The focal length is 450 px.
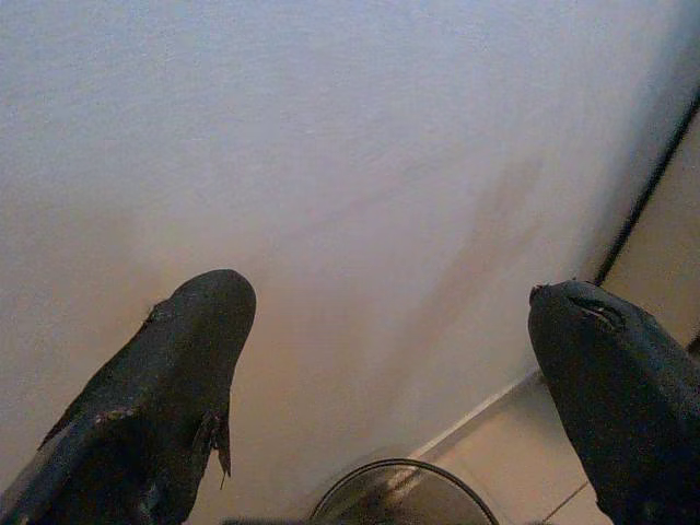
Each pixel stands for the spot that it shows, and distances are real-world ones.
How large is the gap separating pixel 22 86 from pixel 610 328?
0.657 ft

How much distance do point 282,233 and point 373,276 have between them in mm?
108

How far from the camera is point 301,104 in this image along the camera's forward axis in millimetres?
228

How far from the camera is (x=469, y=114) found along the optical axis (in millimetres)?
306

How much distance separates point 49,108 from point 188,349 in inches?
6.03

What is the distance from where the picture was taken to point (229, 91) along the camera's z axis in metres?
0.205

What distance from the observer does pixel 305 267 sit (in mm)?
304

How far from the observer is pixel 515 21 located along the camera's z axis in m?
0.277

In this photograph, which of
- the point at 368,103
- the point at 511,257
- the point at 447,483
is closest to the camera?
the point at 368,103

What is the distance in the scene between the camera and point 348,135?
25.6 cm

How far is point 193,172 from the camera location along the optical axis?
0.217 metres

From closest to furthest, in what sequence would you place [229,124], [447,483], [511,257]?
[229,124] < [511,257] < [447,483]

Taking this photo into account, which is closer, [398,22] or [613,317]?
[613,317]

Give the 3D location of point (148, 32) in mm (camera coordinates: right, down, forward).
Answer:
(-80, -91, 174)

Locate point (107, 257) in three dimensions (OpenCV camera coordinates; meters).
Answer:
(-0.120, -0.003, 0.218)

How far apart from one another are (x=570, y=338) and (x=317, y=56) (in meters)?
0.186

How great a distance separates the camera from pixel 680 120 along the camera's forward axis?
518mm

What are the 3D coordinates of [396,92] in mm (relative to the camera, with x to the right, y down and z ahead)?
(25, -99, 258)

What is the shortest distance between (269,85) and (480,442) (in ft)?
2.694

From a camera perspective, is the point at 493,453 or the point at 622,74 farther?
the point at 493,453

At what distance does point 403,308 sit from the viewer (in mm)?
422

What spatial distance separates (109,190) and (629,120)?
471mm

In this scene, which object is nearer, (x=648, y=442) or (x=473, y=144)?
(x=648, y=442)
